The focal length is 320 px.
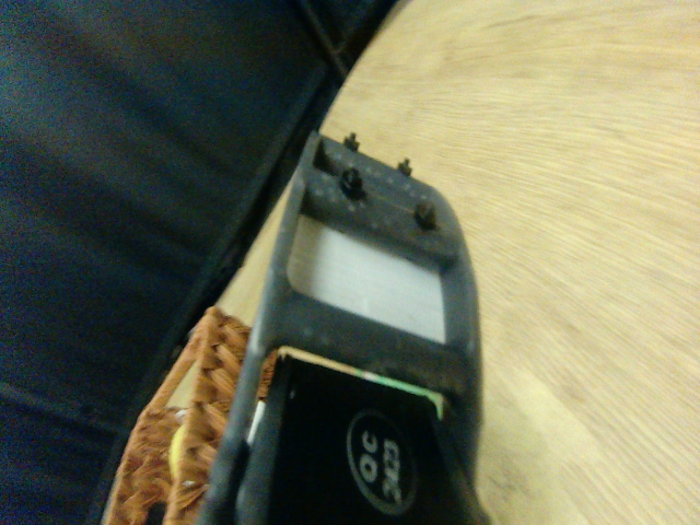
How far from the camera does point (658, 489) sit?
101 millimetres

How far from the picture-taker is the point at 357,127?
1.287 feet

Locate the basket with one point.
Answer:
(208, 416)

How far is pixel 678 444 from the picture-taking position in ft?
0.34

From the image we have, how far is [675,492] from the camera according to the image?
0.319 feet

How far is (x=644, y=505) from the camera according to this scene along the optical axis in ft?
0.33
